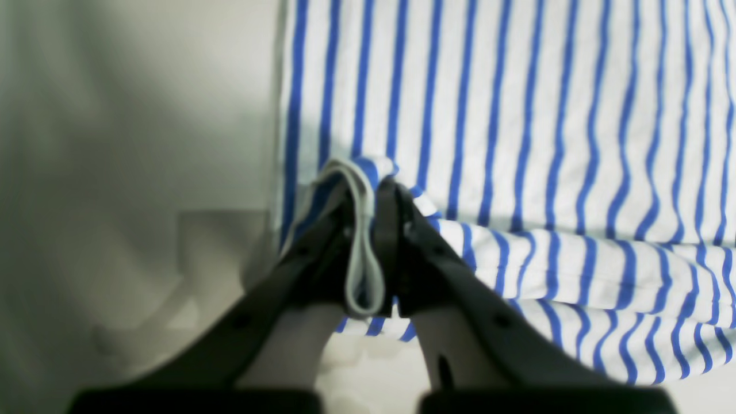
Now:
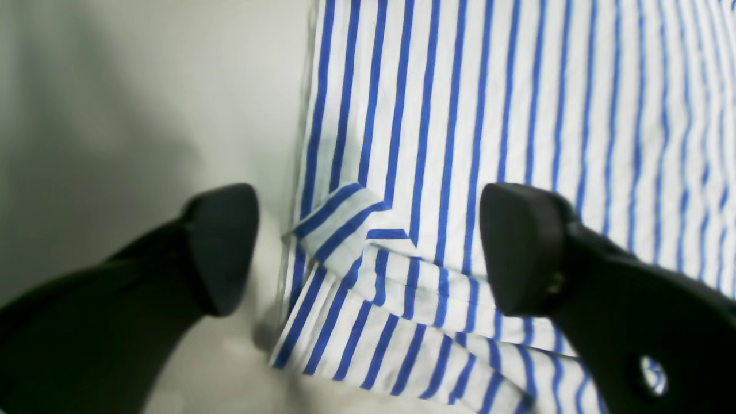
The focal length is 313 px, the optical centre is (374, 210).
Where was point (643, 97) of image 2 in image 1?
out of view
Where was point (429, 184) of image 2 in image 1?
[443, 91]
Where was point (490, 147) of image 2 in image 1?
[521, 42]
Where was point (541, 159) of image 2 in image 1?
[585, 58]
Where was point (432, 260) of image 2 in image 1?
[444, 186]
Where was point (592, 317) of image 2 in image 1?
on the gripper
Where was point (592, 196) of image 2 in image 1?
[643, 106]
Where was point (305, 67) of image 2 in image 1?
out of view
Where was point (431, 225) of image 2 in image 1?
[444, 143]
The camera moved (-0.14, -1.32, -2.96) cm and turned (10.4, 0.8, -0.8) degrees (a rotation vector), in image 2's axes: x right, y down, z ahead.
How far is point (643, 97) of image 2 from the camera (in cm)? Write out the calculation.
Match in image 1: out of view, so can't triangulate
Estimated depth ≈ 20.3 cm
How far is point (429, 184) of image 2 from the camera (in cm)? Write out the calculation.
Match in image 1: (443, 91)
Lens distortion: small
Without the rotation = (443, 91) rotated by (-10.4, -0.8, 0.8) degrees = (436, 154)
Shift in y = 154 − 184 = -30 px
Pixels from centre = 154 − 210 = -56 px
Depth = (focal length × move down − pixels from centre × move ahead) ÷ shift = (313 × (-1.32) − (-56) × (-2.96)) ÷ (-30) = (-413.16 − 165.76) ÷ (-30) = -578.92 ÷ (-30) = 19.3 cm
